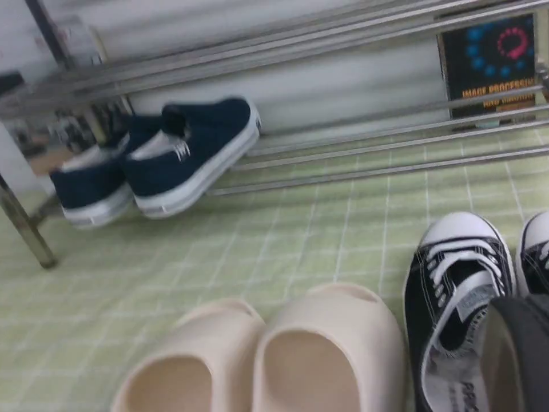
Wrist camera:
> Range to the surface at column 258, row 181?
76.2 cm.
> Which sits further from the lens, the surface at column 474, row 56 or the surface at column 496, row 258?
The surface at column 474, row 56.
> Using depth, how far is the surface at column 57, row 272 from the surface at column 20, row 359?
16.2 cm.
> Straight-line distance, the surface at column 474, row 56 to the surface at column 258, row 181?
33.6 cm.
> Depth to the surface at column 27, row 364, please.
55.3 cm.
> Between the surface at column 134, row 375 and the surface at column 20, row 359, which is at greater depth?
The surface at column 20, row 359.
